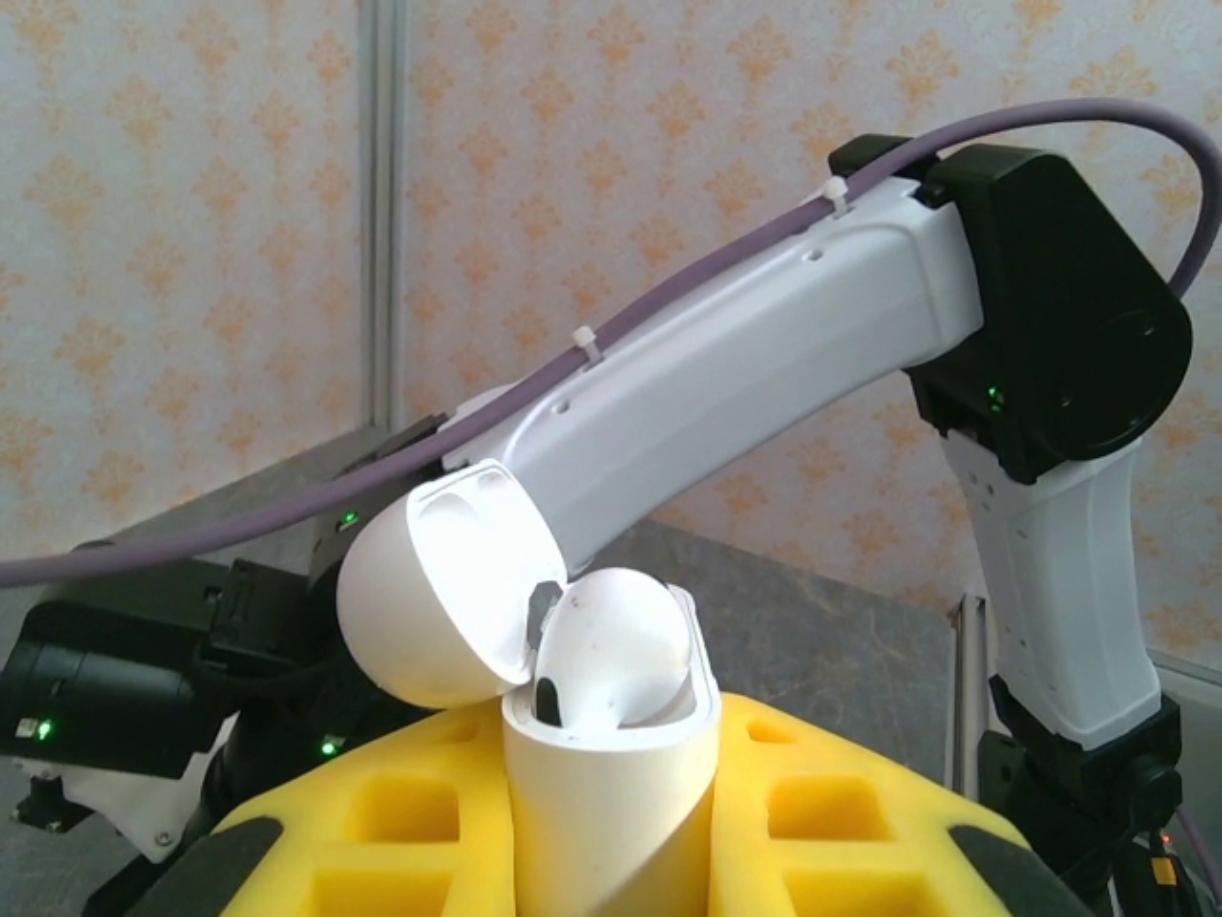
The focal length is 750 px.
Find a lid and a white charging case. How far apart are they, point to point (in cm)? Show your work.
Lid: pixel (430, 593), depth: about 6.5 cm
White charging case: pixel (611, 786), depth: about 6.4 cm
Gap across the image: about 2.2 cm
Depth gap = 6.5 - 6.4 = 0.1 cm
Straight-line distance = sqrt(gap across the image^2 + depth gap^2) = sqrt(2.2^2 + 0.1^2) = 2.2 cm
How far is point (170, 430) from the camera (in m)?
0.725
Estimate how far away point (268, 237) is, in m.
0.765
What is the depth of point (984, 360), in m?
0.258
